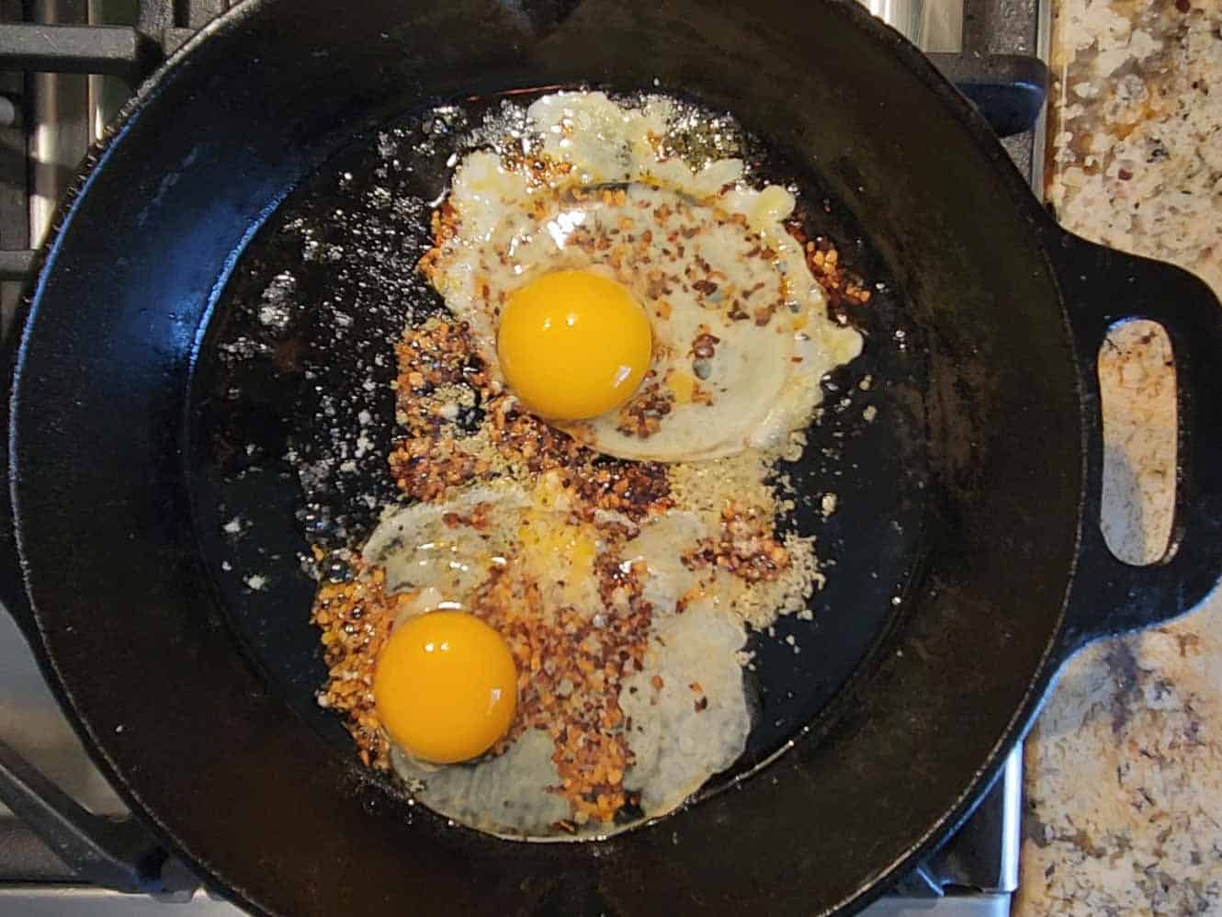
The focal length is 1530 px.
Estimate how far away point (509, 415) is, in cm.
44.2
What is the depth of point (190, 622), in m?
0.45
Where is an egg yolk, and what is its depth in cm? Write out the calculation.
Position in the image: (573, 345)
Edge pixels: (496, 345), (651, 345)
Apparent size = 651 − 496 = 155 px
Real size ≈ 4.3 cm
Distance from the camera = focal length × real size / apparent size = 1530 × 4.3 / 155 = 42.4 cm
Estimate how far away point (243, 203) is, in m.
0.45
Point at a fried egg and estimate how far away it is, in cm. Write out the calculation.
Position in the image: (637, 287)
Edge pixels: (458, 165), (813, 407)
Apparent size = √((813 − 458)² + (407 − 165)²) = 430 px
Real size ≈ 12.4 cm
Distance from the camera = focal length × real size / apparent size = 1530 × 12.4 / 430 = 44.1 cm
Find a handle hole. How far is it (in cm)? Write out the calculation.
Position in the image: (1137, 439)
Edge pixels: (1137, 319), (1139, 564)
Apparent size = √((1139 − 1137)² + (564 − 319)²) = 245 px
Real size ≈ 6.8 cm
Distance from the camera = focal length × real size / apparent size = 1530 × 6.8 / 245 = 42.5 cm
